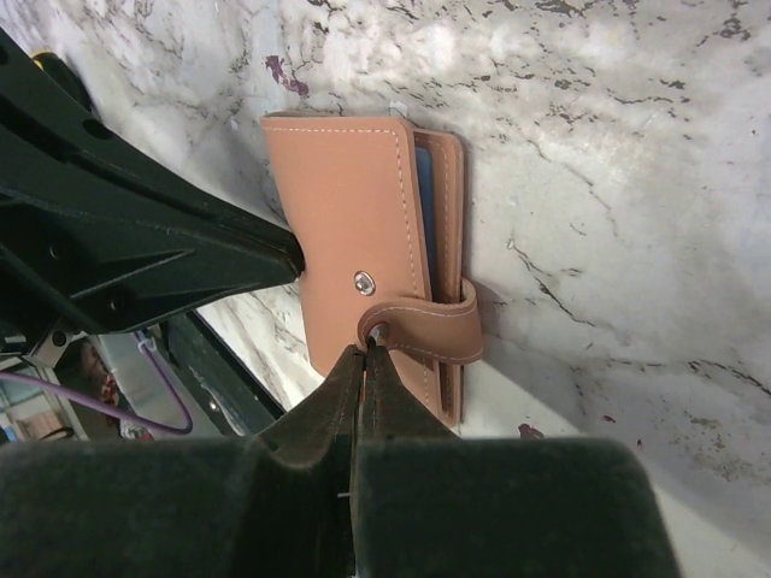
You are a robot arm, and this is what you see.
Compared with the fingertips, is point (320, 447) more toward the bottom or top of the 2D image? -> bottom
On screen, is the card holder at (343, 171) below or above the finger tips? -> above
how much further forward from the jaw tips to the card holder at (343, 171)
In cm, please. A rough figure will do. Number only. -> 3
